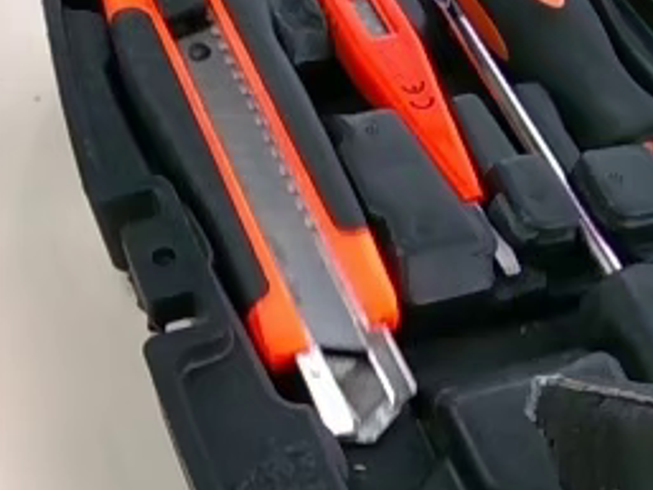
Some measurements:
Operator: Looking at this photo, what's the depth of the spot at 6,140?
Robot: 25.4 centimeters
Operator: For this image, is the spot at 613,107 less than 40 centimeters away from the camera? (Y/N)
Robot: Y
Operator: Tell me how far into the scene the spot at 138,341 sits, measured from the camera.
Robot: 21.8 centimeters
